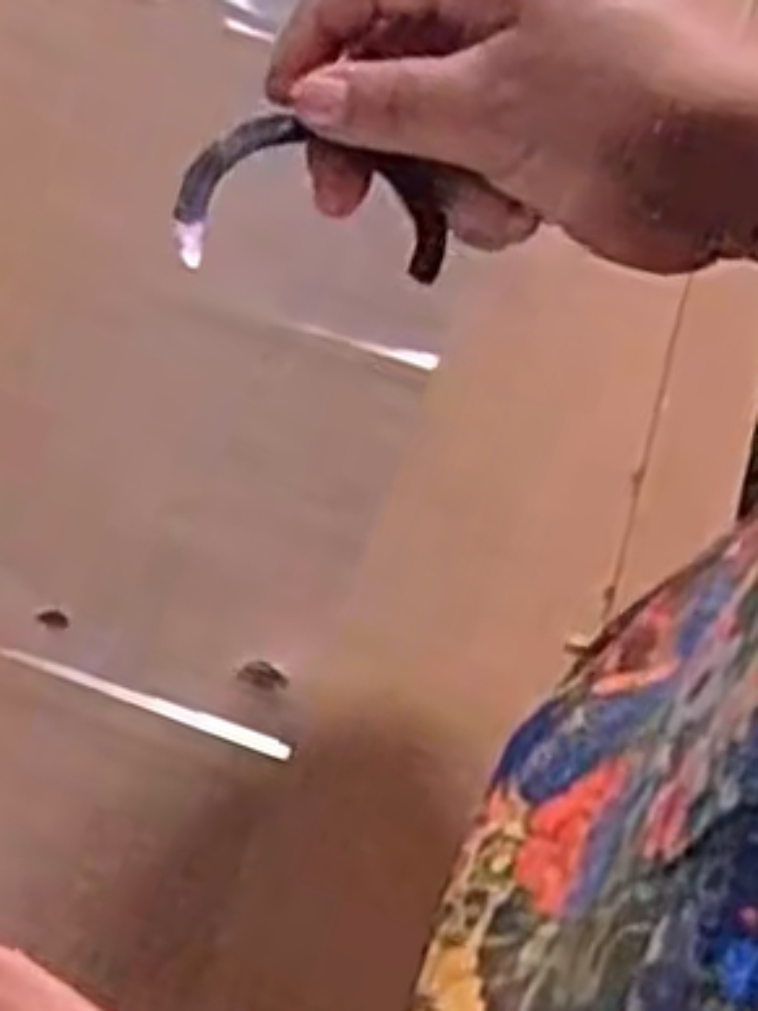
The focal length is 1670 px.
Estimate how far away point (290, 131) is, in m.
0.378
